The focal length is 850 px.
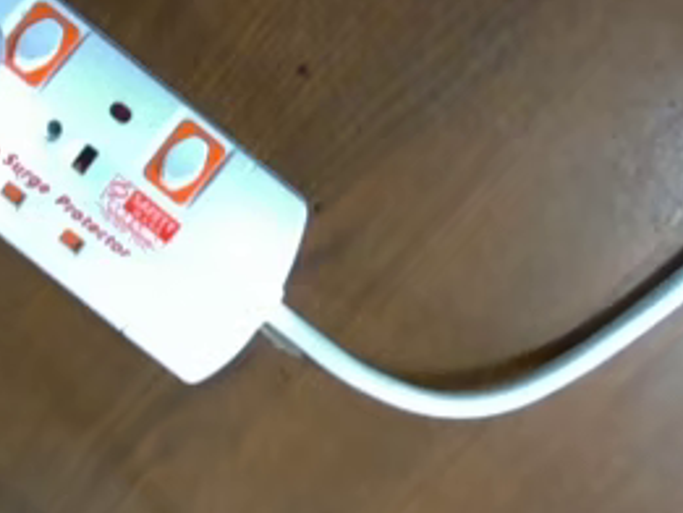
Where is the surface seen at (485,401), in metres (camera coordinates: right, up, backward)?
(0.045, -0.047, -0.285)

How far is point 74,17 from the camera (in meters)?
0.256

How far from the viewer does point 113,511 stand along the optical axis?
0.289m

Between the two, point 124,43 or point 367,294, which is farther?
point 367,294

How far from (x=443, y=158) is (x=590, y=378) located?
8.7 cm

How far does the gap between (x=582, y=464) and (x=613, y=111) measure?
4.53 inches

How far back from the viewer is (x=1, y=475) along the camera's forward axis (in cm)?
28.4

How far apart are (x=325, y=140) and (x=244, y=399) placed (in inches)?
3.54

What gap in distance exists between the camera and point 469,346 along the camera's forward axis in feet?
0.941

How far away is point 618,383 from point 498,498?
0.055m

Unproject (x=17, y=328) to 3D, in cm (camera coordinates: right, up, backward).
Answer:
(-11.0, -2.4, -27.4)

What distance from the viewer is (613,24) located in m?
0.271

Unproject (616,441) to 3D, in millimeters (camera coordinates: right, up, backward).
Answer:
(88, -61, -297)

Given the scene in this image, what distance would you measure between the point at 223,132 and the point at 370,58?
50mm

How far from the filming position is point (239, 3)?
0.261 meters

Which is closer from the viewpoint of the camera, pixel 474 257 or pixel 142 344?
pixel 142 344

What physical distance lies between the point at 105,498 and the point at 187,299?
9.0 centimetres

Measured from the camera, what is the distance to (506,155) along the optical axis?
276 mm

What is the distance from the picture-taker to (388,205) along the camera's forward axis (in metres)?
0.276

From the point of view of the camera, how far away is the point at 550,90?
0.274 m
